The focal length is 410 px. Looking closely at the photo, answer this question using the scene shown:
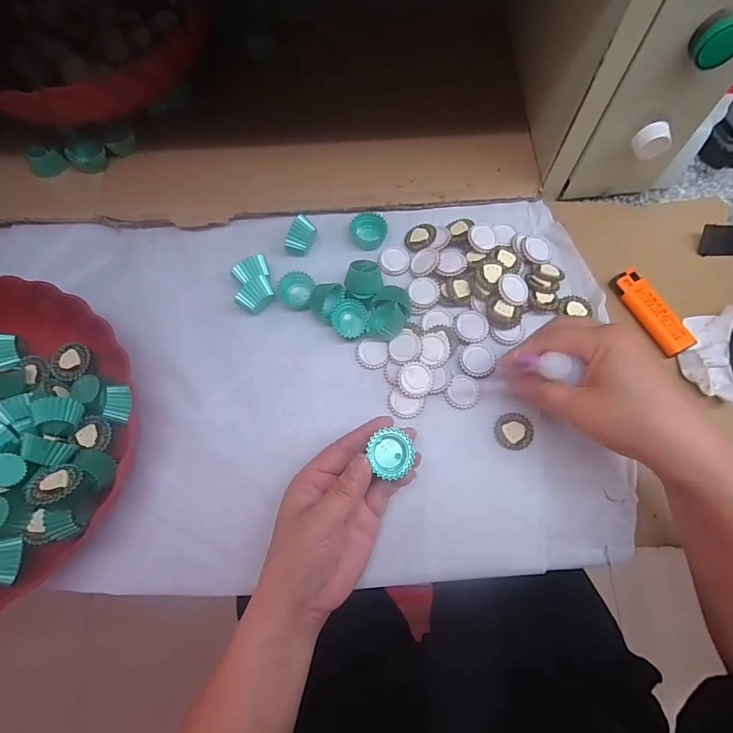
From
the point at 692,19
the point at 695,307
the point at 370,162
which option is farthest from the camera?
the point at 370,162

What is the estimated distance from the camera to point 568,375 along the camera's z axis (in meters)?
0.256

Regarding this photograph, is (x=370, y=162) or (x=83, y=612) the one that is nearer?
(x=370, y=162)

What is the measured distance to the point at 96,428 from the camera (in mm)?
322

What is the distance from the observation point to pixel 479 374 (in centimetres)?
33.2

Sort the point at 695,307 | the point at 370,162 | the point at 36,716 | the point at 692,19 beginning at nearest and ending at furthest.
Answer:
1. the point at 692,19
2. the point at 695,307
3. the point at 370,162
4. the point at 36,716

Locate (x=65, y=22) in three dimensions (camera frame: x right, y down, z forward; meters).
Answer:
(-0.296, -0.337, 0.428)

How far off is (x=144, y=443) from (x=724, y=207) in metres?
0.565

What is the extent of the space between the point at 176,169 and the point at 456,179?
0.279m

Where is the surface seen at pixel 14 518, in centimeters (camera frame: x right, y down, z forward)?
(-24.8, 10.8, 29.1)

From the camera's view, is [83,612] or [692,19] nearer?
[692,19]

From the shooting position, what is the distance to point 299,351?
35.4 centimetres

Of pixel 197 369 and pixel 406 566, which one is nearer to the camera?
pixel 406 566

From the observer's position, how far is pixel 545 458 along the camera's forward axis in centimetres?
30.8

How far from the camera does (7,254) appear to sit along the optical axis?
0.388 metres

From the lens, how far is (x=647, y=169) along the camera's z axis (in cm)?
37.6

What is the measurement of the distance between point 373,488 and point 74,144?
1.387 feet

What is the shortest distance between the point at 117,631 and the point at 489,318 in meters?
1.139

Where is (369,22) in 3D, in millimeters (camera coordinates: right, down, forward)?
(6, -453, 571)

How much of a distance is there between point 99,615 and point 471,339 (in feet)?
3.556

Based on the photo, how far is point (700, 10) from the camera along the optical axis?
10.37 inches

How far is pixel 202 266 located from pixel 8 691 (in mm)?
972

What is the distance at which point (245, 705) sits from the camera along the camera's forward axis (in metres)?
0.248
